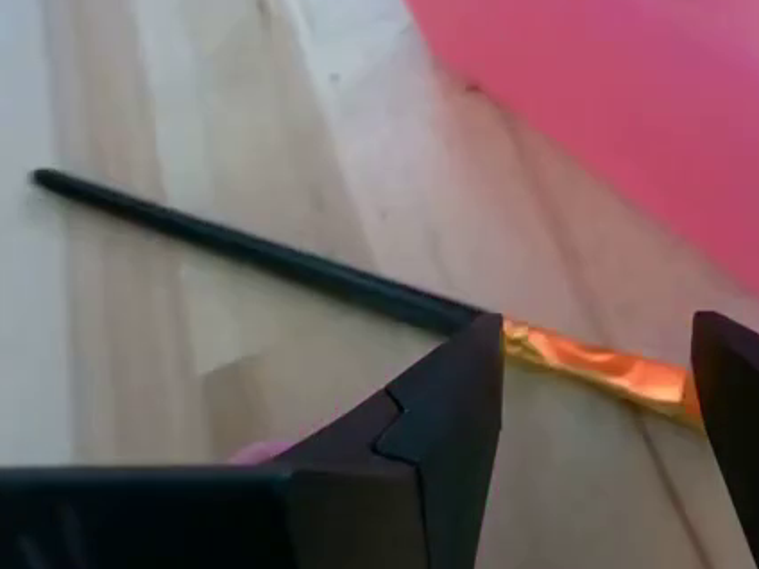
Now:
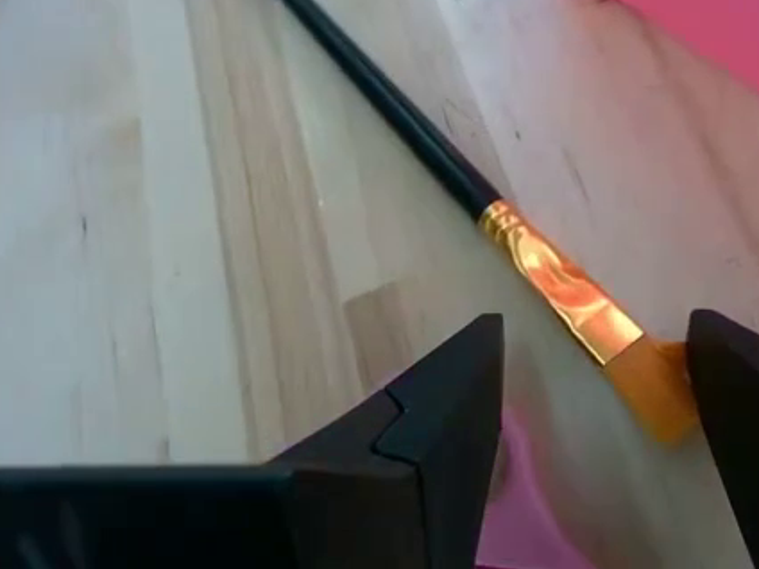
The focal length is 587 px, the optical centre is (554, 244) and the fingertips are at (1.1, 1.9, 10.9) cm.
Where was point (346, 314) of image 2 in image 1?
[202, 384]
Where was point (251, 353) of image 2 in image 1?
[94, 430]
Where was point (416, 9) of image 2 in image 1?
[292, 90]
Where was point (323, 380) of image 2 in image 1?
[168, 449]
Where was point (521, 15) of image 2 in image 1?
[394, 100]
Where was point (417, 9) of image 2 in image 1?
[294, 90]
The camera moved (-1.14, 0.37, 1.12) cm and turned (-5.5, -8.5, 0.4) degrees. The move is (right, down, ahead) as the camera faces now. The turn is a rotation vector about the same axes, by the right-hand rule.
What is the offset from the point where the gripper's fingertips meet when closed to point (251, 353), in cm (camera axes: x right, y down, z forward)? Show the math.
In image 1: (94, 430)
Lens distortion: small, but the shift is too small to rely on once the turn is undone
Depth by eye ≈ 12.3 cm
Right of the camera = (x − centre x) × depth / focal length = (251 − 554) × 12.3 / 587 = -6.3 cm
Down from the camera = (y − centre y) × depth / focal length = (353 − 244) × 12.3 / 587 = 2.3 cm
From the fingertips = (right, down, depth) − fingertips = (-6.3, 2.3, 12.3) − (1.1, 1.9, 10.9) = (-7.4, 0.4, 1.4) cm
Between the fingers? no
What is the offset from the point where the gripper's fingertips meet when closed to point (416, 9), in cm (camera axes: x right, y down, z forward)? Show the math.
In image 1: (292, 90)
Lens distortion: small
Corrected for the turn = (292, 90) rotated by (5.5, 8.5, -0.4) degrees = (384, 40)
Parallax in x = 384 − 416 = -32 px
Pixels from centre = 384 − 554 = -170 px
Depth = (focal length × move right − pixels from centre × move ahead) / parallax = (587 × (-1.14) − (-170) × 1.12) / (-32) = (-669.18 − (-190.4)) / (-32) = -478.78 / (-32) = 15.0 cm
Right of the camera = (x − centre x) × depth / focal length = (416 − 554) × 15.0 / 587 = -3.5 cm
Down from the camera = (y − centre y) × depth / focal length = (9 − 244) × 15.0 / 587 = -6.0 cm
From the fingertips = (right, down, depth) − fingertips = (-3.5, -6.0, 15.0) − (1.1, 1.9, 10.9) = (-4.6, -7.9, 4.1) cm
Between the fingers? no
